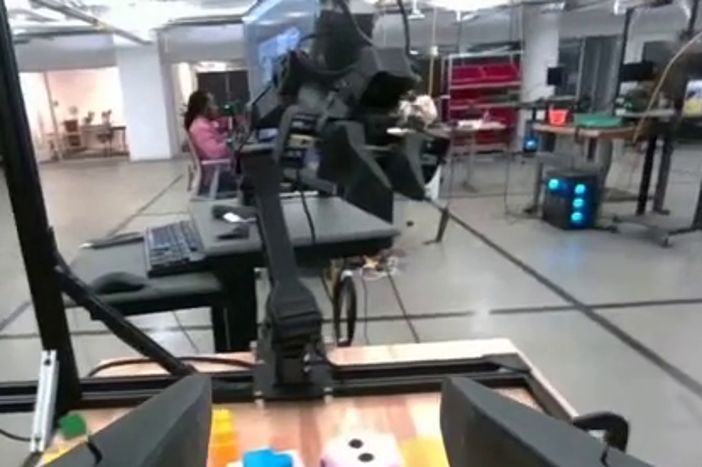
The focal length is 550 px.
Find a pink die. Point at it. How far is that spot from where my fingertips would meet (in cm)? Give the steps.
Where the fingertips would meet: pixel (330, 397), depth ≈ 10.9 cm
Pink die: pixel (361, 454), depth ≈ 60.9 cm
Forward = object depth - fingertip depth = 60.9 - 10.9 = 50.0 cm
Right of the fingertips ≈ 8.3 cm
Down from the fingertips ≈ 14.8 cm
Straight-line distance = √(forward² + right² + down²) = √(50.0² + 8.3² + 14.8²) = 52.8 cm
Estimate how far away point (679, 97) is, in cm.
410.1
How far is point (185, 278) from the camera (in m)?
1.261
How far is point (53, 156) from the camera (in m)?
5.681
